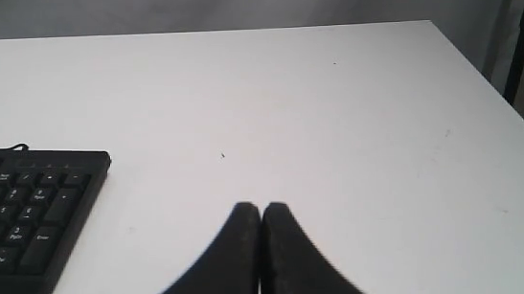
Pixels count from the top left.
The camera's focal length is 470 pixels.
What is the depth gap between the gripper fingertips and the keyboard @ (20, 205), along the approach direction only, in centimeters?
Roughly 21.1 cm ahead of the tips.
If I wanted my jaws lined up with the keyboard @ (20, 205), how far would I slide sideways, in centimeters?
17.2 cm left or so.
